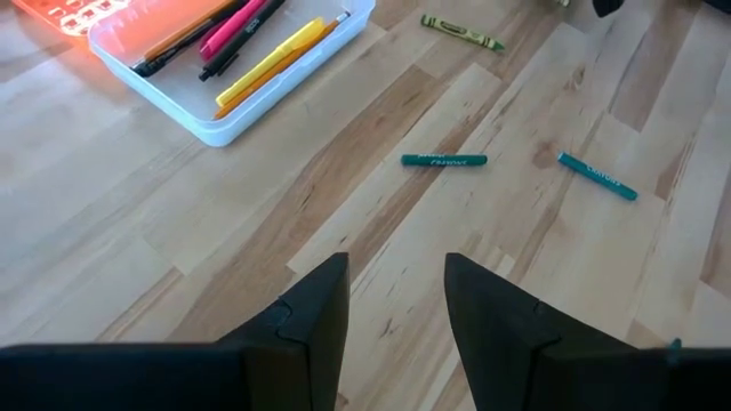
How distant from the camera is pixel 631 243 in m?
0.307

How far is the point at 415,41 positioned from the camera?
1.236 ft

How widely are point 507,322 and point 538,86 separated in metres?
0.371

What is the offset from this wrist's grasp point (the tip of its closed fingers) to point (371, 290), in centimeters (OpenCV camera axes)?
(-0.8, 3.8, 14.9)

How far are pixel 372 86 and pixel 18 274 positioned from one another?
0.294 meters

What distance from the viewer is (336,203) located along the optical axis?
28.3 cm

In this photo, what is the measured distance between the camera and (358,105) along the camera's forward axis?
1.078 feet

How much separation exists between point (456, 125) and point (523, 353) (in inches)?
11.65

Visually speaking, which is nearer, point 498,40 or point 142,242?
point 142,242

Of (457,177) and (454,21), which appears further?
(454,21)

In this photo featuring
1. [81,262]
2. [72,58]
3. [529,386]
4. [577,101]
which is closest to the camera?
[529,386]

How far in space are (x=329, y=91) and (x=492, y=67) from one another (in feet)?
0.568

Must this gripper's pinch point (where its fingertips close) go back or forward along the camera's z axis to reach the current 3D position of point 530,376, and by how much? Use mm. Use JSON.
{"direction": "back", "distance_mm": 48}

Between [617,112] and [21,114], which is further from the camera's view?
[617,112]

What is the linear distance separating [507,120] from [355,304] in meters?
0.225

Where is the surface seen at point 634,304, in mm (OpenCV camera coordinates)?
(206, 74, 283)

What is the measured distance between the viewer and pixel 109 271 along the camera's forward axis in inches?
9.41

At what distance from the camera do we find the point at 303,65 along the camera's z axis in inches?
12.20

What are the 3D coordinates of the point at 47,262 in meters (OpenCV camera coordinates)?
(-0.207, 0.035, 0.236)

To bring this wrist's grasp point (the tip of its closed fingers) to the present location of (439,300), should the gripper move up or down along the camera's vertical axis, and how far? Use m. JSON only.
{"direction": "down", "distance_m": 0.046}

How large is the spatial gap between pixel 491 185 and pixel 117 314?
0.287m

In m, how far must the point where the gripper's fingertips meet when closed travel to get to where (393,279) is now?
0.158

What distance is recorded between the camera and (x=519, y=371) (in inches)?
2.55

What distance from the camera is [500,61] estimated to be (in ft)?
1.256

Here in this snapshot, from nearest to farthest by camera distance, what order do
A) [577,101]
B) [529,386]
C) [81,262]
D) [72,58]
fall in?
[529,386], [81,262], [72,58], [577,101]

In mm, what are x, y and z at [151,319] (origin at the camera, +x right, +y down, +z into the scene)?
(-136, 69, 230)

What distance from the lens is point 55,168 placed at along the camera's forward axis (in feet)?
0.864
